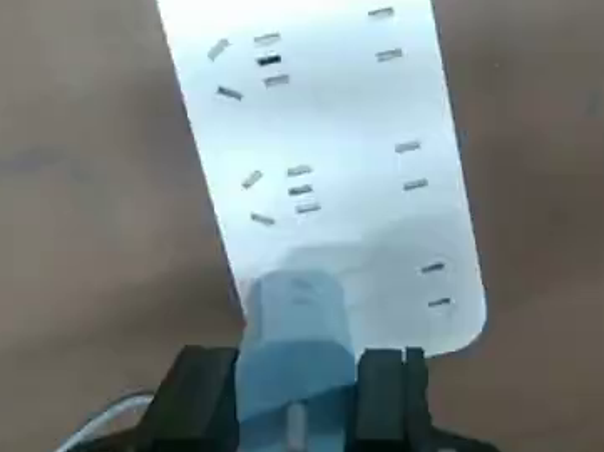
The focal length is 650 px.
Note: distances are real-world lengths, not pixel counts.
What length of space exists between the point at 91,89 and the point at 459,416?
0.605 feet

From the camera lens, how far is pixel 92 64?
0.220 meters

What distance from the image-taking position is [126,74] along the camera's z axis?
0.221m

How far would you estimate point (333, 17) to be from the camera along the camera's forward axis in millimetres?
191

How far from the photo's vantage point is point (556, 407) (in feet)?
0.837

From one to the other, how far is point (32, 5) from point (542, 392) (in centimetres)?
23.4

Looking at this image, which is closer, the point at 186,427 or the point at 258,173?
the point at 186,427

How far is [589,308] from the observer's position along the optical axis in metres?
0.242

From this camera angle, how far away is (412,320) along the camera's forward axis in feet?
0.719

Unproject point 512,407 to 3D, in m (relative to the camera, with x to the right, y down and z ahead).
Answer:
(0.083, 0.071, 0.256)

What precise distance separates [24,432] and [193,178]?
0.126 metres

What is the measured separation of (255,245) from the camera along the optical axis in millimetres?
214

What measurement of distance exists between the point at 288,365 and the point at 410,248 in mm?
83

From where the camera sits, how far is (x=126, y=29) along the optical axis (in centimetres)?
21.6

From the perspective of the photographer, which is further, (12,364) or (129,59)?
(12,364)

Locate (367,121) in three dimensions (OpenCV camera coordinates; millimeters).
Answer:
(20, -33, 200)

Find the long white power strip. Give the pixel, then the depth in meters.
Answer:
[303, 37], 0.193 meters

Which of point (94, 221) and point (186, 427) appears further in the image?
point (94, 221)
